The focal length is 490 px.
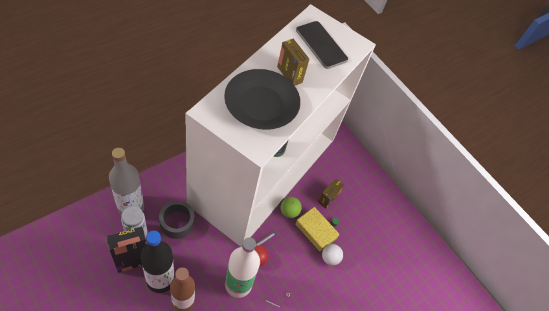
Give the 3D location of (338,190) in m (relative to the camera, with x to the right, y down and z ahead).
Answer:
(0.195, 0.106, 1.502)

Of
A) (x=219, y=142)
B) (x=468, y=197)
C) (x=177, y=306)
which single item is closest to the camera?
(x=219, y=142)

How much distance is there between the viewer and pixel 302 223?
1.46 metres

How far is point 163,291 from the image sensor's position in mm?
1323

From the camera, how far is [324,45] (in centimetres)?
125.2

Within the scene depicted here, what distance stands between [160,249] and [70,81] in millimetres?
1804

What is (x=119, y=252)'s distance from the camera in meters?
1.23

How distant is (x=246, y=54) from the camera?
9.542ft

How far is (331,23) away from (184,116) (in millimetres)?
1451

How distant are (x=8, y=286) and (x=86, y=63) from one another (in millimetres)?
1694

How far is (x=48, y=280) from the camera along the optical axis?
4.270 feet

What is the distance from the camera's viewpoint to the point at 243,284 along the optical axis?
1.25 meters

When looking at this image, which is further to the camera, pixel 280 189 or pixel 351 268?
pixel 280 189

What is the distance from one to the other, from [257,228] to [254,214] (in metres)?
0.04

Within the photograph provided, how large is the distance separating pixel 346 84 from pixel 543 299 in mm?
793

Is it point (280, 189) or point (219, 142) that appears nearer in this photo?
point (219, 142)

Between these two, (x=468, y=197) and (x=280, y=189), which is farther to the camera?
(x=280, y=189)

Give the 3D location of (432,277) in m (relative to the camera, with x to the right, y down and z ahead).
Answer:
(0.471, 0.364, 1.464)

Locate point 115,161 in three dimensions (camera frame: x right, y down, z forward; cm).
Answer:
(-39.0, 1.5, 120.4)

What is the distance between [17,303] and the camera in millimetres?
1261

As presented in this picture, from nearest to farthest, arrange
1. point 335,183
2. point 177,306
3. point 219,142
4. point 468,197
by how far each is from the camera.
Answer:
point 219,142 → point 177,306 → point 468,197 → point 335,183

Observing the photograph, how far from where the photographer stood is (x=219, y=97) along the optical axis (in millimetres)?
1125

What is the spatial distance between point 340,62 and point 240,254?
0.53 meters
